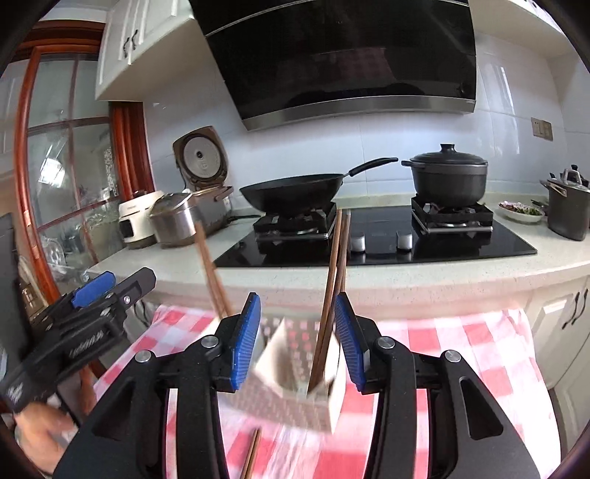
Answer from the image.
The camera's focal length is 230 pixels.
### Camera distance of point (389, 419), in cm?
Looking through the camera, point (389, 419) is about 4.3 cm away.

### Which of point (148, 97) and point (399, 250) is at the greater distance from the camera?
Measured from the camera, the farther of point (148, 97) and point (399, 250) is point (148, 97).

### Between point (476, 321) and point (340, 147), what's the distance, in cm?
The distance separating point (476, 321) and point (340, 147) is roughly 75.4 cm.

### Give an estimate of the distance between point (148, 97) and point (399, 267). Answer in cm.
Point (148, 97) and point (399, 267) sit about 150.9 cm from each other.

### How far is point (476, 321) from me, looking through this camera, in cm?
The distance between the camera and point (476, 321) comes out to 31.3 cm.

